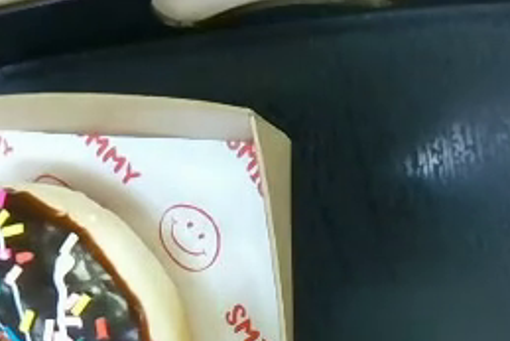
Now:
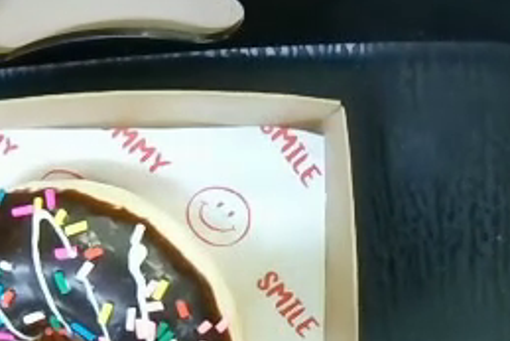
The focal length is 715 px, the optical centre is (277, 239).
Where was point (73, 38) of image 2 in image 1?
[257, 5]
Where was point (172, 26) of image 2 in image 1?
out of view
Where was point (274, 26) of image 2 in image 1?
out of view
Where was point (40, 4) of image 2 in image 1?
out of view
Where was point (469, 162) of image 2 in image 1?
out of view
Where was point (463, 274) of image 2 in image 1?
out of view
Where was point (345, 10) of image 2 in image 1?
out of view
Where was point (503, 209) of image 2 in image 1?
out of view
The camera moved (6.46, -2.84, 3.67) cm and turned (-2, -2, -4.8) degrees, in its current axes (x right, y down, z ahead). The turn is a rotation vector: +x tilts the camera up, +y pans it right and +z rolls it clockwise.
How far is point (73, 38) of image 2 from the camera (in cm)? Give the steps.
In image 1: (257, 5)
Lens distortion: too large to triangulate
Depth by eye: about 18.3 cm
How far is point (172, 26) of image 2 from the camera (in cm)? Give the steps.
In image 1: out of view, so can't triangulate
Depth by eye: about 18.0 cm
